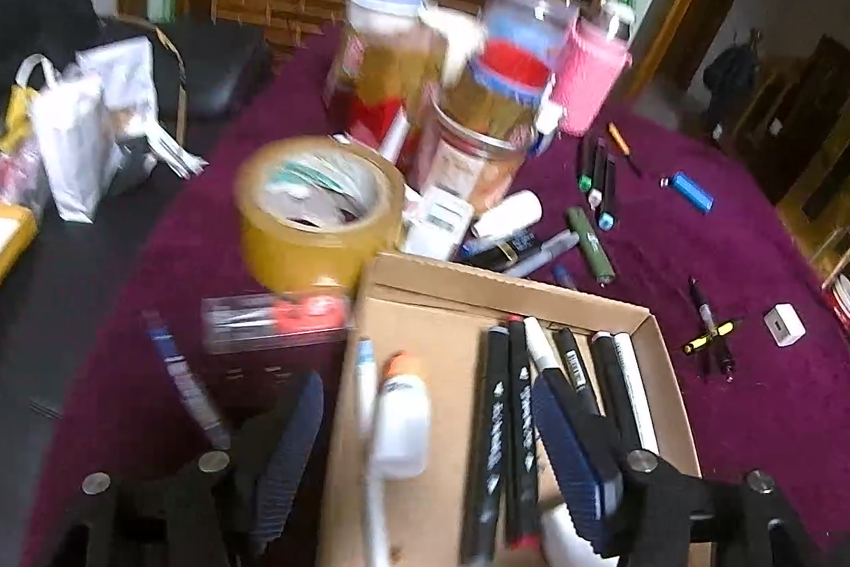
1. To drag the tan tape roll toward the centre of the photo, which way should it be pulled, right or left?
Right.
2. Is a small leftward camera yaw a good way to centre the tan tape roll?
Yes.
